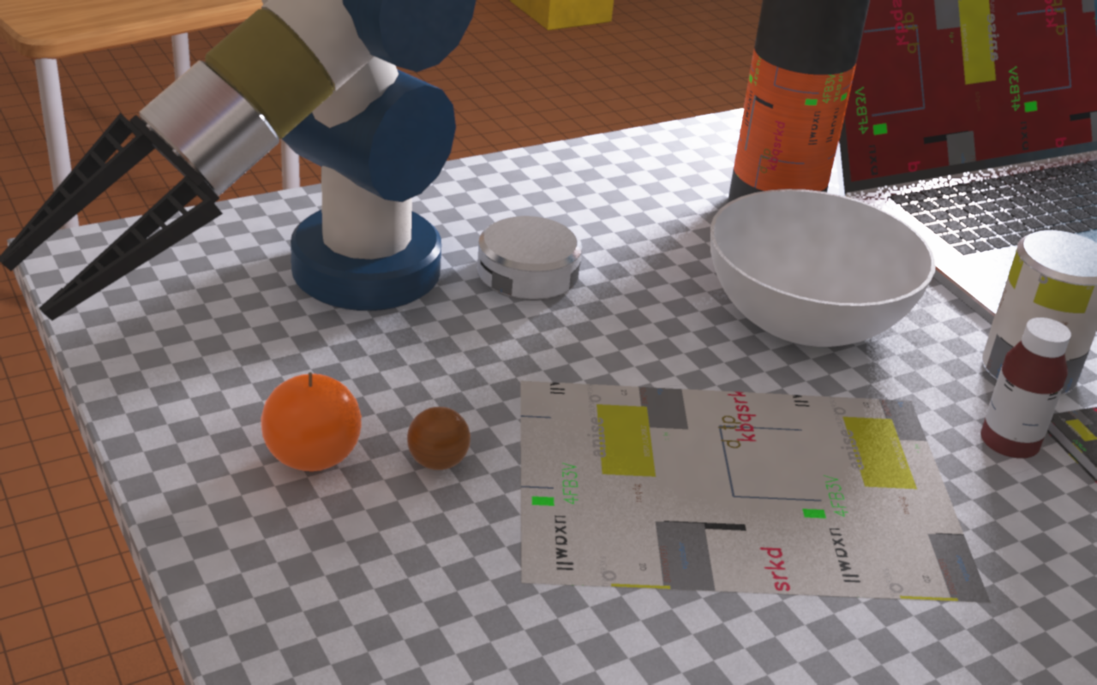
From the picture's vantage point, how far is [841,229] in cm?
115.1

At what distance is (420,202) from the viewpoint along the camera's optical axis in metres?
1.223

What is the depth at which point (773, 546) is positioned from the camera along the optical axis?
0.886 meters

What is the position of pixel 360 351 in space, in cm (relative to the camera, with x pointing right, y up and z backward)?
(-14.2, -0.7, -102.8)

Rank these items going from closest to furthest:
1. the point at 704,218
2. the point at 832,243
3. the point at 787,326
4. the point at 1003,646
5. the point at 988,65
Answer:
the point at 1003,646, the point at 787,326, the point at 832,243, the point at 704,218, the point at 988,65

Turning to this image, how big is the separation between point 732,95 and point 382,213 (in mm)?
2086

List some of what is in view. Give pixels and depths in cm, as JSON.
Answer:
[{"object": "bowl", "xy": [818, 265], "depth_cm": 115.5}]

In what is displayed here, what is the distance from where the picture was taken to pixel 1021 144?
4.451ft

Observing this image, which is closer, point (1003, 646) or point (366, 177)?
point (1003, 646)

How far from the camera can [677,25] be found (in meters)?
3.335

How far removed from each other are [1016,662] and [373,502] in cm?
41.2

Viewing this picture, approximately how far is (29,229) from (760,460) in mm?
515

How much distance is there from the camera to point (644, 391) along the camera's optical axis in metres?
1.014

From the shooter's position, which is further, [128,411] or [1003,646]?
[128,411]

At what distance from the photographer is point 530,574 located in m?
0.848

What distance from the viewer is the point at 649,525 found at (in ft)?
2.933

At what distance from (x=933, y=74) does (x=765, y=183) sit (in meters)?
0.237

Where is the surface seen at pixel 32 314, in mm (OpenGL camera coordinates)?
(-406, 22, -1072)
